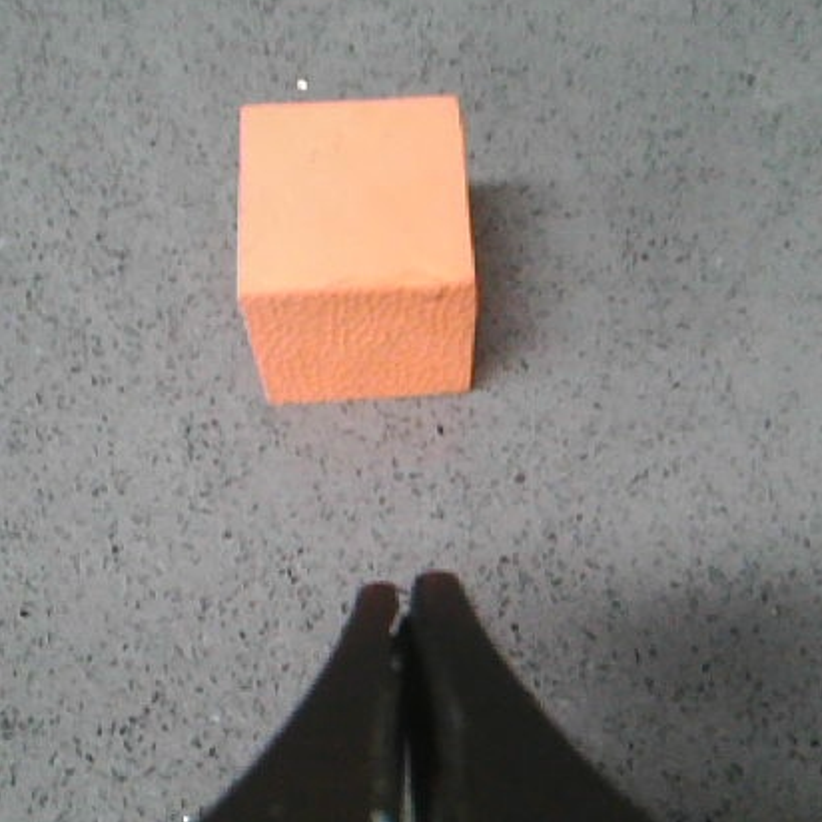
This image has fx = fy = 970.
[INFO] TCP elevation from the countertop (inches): 5.3
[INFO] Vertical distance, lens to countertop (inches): 10.0
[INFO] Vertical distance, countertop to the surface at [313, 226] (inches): 2.3
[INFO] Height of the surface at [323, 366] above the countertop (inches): 0.8
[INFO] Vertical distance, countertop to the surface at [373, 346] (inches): 1.2
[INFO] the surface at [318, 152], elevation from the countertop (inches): 2.3
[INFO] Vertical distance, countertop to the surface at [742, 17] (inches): 0.0
